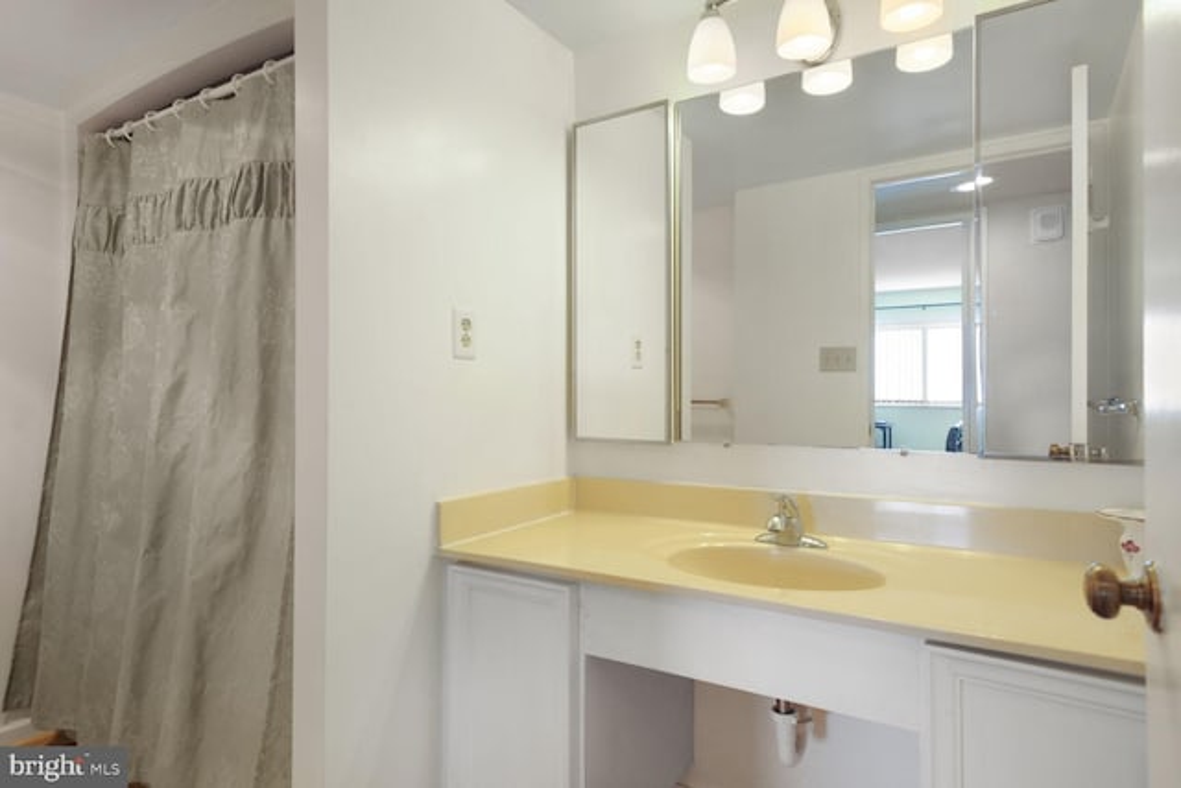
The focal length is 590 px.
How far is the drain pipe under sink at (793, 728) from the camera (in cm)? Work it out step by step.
Edges: (791, 701), (791, 766)
Physical size ≈ 15.1 cm
Size in the image = 766 - 701 = 65 px
Distance = focal length × physical size / size in the image = 590 × 15.1 / 65 = 137.1 cm
